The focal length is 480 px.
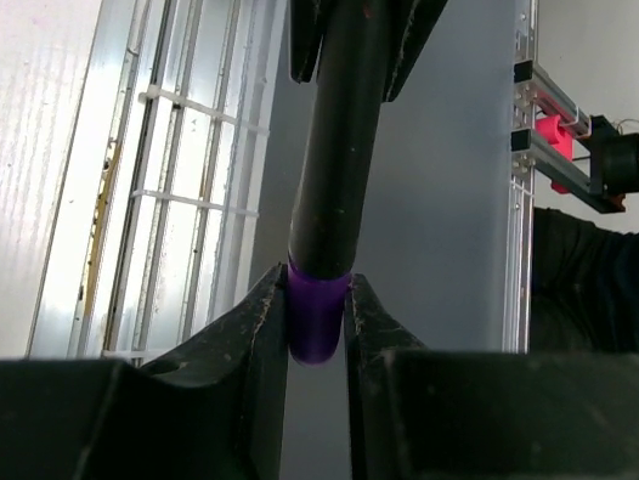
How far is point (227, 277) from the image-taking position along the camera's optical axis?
13.74 inches

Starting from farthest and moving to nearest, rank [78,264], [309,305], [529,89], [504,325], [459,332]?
[529,89]
[504,325]
[459,332]
[78,264]
[309,305]

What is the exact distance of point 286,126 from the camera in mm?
391

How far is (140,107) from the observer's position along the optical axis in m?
0.313

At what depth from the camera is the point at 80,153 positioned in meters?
0.285

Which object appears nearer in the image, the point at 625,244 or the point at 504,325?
the point at 504,325

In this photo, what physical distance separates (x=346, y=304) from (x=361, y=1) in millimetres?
64

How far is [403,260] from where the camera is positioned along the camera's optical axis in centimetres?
49.5

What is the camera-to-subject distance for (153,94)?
31.6cm

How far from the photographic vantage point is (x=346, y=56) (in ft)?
0.298

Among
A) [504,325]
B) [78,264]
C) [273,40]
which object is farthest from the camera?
[504,325]

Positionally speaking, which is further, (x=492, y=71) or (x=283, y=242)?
(x=492, y=71)

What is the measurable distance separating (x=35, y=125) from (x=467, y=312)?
1.591 feet

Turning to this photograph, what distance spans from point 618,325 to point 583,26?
1.304 m

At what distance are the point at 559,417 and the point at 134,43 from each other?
1.114 feet

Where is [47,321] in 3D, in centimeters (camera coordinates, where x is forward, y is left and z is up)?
(26.9, 15.0, -4.5)

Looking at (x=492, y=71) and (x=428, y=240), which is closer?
(x=428, y=240)

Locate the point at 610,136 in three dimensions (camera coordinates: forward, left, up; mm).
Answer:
(867, -548, 194)

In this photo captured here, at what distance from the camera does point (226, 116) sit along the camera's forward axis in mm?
352

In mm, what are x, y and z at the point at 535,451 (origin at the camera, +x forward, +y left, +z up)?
(31, -14, -14)

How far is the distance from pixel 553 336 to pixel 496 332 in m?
0.440

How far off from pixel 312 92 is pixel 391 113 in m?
0.112

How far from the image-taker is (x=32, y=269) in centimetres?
26.2
